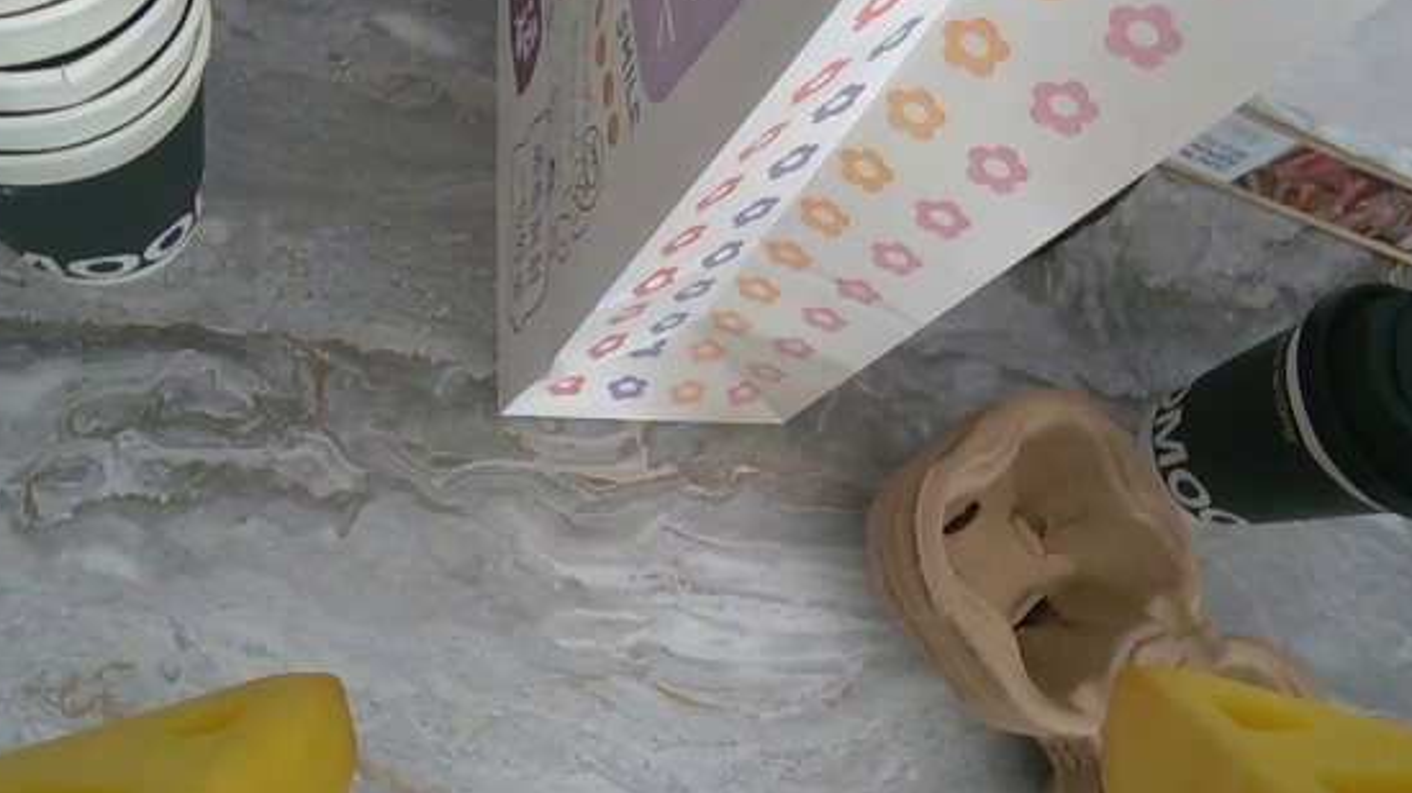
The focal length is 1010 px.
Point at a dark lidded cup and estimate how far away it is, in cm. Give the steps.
Location: (1341, 414)
Edges: (1331, 294), (1335, 517)
Apparent size = √((1335 - 1331)² + (517 - 294)²) = 223 px
Actual size ≈ 8.3 cm
Depth = focal length · actual size / apparent size = 1010 · 8.3 / 223 = 37.6 cm
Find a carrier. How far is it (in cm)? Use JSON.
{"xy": [1033, 555], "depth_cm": 38.5}
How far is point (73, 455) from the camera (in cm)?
31.3
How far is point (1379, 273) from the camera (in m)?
0.555
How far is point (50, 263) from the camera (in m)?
0.305
